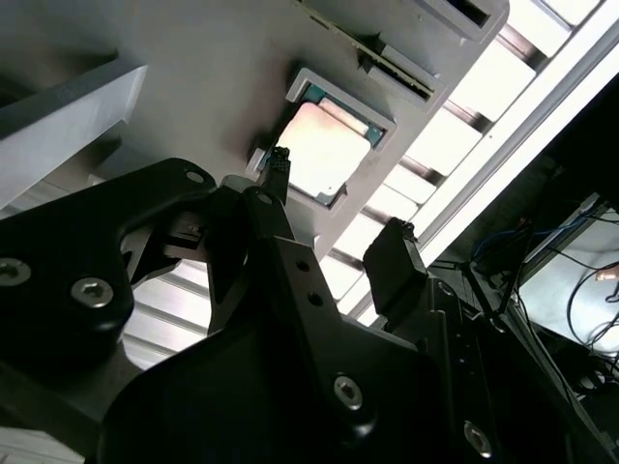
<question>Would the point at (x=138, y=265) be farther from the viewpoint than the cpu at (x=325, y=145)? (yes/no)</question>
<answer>no</answer>
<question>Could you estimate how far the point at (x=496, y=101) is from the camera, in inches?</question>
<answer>8.2 in</answer>
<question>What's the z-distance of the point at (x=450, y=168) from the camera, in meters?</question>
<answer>0.232 m</answer>
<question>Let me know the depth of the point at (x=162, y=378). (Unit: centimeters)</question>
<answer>5.9 cm</answer>
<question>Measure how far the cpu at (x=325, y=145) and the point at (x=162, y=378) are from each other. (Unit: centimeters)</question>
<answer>15.9 cm</answer>
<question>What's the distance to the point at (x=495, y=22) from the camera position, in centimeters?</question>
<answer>16.1 cm</answer>
